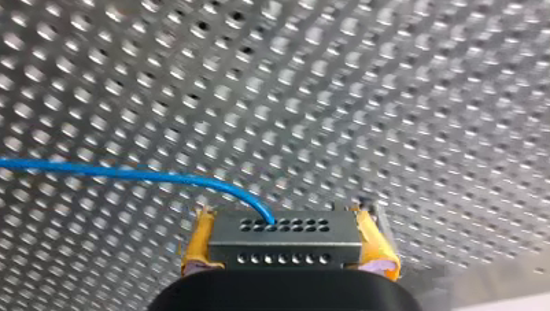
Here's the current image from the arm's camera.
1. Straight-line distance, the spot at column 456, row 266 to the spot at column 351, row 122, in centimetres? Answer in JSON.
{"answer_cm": 18.0}
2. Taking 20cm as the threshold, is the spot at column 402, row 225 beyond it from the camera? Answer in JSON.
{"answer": true}
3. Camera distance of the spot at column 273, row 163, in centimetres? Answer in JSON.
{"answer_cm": 28.6}
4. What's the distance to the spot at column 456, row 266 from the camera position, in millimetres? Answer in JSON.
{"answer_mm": 355}
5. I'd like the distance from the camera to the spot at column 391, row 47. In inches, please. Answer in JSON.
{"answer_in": 9.4}
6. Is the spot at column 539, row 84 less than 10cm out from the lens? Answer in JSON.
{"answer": false}
